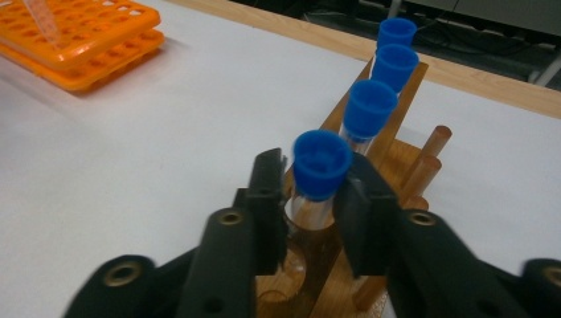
- object width the blue cap at (322, 150): 1.6 cm.
